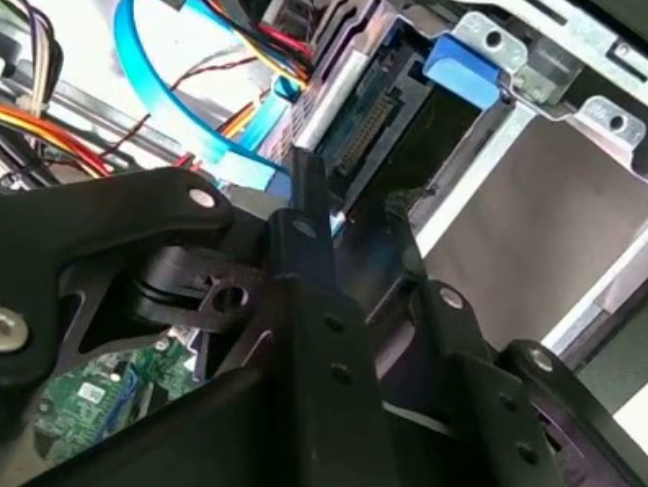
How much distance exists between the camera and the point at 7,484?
0.06 meters

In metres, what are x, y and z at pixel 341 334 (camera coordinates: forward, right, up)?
(0.091, 0.002, -0.013)

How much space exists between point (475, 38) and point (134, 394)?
0.27 m

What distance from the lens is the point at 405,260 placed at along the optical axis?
13.2 cm

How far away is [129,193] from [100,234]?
1.4 cm

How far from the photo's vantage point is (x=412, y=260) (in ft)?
0.44

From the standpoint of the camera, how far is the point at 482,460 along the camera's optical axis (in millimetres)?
84

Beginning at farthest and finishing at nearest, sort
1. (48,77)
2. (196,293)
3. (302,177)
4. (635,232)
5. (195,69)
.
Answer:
(195,69)
(48,77)
(635,232)
(302,177)
(196,293)

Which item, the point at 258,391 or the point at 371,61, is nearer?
the point at 258,391

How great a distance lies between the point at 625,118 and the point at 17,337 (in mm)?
136

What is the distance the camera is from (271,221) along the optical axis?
117 millimetres

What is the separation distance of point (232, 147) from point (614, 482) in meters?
0.10

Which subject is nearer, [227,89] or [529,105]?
[529,105]

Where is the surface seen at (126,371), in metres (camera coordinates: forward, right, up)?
(0.346, -0.108, -0.070)

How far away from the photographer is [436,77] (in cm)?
14.1

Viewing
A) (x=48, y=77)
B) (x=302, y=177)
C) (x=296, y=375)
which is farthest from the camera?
(x=48, y=77)

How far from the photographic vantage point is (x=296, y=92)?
0.21m

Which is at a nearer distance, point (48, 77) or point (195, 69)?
point (48, 77)

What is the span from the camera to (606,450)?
0.338 ft

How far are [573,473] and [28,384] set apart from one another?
0.09 meters

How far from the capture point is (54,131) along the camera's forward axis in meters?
0.21

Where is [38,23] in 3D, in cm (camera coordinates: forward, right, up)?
(23.7, -10.8, 8.3)

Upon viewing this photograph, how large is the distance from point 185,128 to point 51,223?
0.06 m
